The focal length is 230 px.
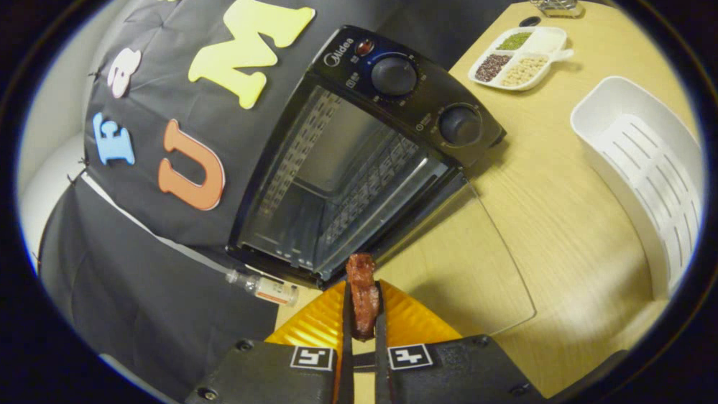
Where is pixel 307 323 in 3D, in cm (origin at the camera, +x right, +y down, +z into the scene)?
(-2.4, 6.5, 9.1)

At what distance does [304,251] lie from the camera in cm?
34.3

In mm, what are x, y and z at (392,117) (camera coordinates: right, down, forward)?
(26, -75, 168)

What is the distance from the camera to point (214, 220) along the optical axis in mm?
735

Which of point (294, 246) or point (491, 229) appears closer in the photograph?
point (491, 229)

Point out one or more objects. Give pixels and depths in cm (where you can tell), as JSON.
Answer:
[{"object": "ribbed yellow-orange plate", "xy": [415, 320], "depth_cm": 9.3}, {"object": "small glass vial", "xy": [264, 287]}, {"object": "white slotted basket", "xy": [645, 173]}, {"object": "wooden table", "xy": [558, 216], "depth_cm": 12.1}, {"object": "toaster oven", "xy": [357, 152]}]

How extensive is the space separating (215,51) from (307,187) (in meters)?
0.560

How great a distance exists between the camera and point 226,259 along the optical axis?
88.7cm

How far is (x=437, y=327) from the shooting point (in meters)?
0.085

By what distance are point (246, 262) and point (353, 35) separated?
0.331 meters

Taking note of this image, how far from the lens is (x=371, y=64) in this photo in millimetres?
137

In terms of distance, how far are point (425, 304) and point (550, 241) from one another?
140mm

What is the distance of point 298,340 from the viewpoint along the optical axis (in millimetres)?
78

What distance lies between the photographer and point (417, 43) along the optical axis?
42.6 centimetres

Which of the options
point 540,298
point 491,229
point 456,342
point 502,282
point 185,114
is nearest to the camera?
point 456,342

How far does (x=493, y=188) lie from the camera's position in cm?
20.0

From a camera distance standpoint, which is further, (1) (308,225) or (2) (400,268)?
(1) (308,225)

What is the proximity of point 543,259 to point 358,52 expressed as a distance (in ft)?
0.707
